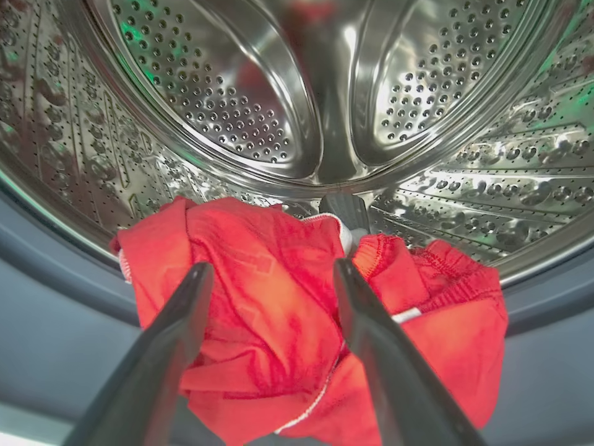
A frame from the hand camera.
Estimate depth: pixel 0,410. In millimetres, please. around 100 mm
Seen from the camera, which is farther off, pixel 109,306 or pixel 332,63? pixel 332,63
Checking: how far is pixel 2,269 from my camera right now (millimetres)? around 131 mm
How far does pixel 78,294 lie from the point of view of this shot (millimetres)? around 151 mm
What's the z-distance of pixel 57,272 from the camera (millimetres)? around 150 mm
Is pixel 317,25 at less than 600 mm from the camera? Write 1 for yes and 0 for no. 1
Pixel 2,269 and pixel 317,25: distance (millimetres)? around 327 mm
